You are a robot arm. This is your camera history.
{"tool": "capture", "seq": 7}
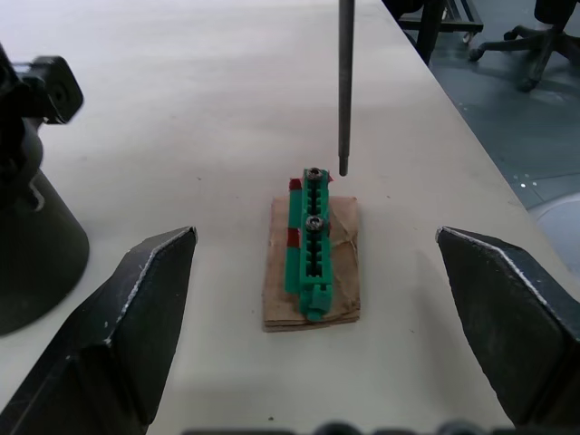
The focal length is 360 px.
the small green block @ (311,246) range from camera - 103 mm
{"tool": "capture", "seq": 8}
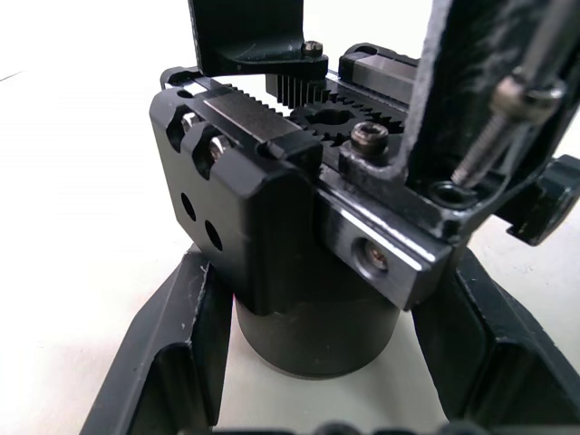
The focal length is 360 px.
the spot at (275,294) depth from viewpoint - 64 mm
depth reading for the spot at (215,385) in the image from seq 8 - 68 mm
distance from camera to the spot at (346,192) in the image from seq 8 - 58 mm
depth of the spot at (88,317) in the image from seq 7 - 61 mm
